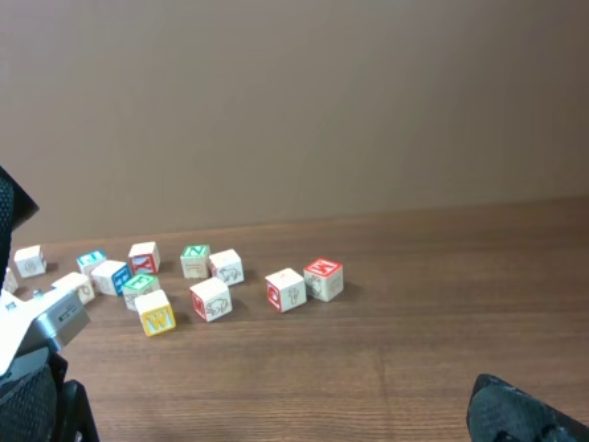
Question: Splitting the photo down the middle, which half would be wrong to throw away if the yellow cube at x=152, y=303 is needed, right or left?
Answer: left

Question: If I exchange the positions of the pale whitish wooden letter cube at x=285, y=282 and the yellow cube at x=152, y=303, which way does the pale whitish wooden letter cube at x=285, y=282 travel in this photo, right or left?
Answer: left

